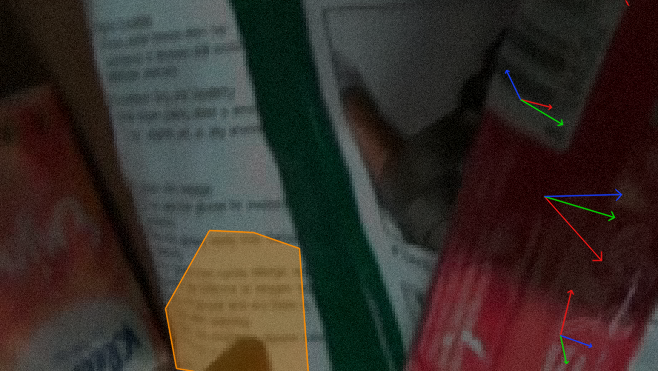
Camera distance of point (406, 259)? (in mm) I'd estimate 129 mm.
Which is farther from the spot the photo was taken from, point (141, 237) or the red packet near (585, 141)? The farther one is point (141, 237).
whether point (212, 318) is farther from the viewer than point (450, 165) Yes
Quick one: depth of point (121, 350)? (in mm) About 196 mm.
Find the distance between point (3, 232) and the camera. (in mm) It's 181 mm away.
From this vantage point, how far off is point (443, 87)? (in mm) Its depth is about 108 mm.
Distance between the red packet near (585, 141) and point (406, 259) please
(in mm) Somewhere around 46 mm.
